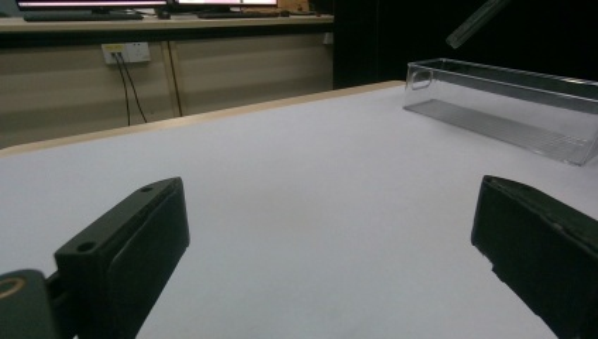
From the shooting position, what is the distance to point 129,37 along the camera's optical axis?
1.221 meters

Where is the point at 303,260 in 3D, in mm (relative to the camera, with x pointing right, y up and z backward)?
(3, -63, -214)

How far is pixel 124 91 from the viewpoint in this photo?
4.335 ft

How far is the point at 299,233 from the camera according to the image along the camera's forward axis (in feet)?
0.783

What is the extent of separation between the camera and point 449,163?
1.139 feet

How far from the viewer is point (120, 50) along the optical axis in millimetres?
1236

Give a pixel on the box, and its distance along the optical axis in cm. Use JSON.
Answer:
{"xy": [508, 106], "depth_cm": 37.9}

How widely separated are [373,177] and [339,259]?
12.6 cm

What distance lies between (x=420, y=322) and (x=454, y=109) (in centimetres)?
35.3

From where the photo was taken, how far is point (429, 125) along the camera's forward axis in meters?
0.449

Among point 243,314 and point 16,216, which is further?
point 16,216

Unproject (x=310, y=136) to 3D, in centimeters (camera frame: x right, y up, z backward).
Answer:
(1.5, 4.5, -40.9)

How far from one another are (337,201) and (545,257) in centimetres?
21.3

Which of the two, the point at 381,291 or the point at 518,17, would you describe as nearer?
the point at 381,291

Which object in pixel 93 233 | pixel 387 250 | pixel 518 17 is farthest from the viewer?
pixel 518 17

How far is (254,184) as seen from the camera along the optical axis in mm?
302

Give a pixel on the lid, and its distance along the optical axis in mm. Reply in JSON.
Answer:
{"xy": [476, 21], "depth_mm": 385}

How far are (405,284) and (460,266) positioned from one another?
4.6 cm

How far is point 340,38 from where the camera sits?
4.722 feet
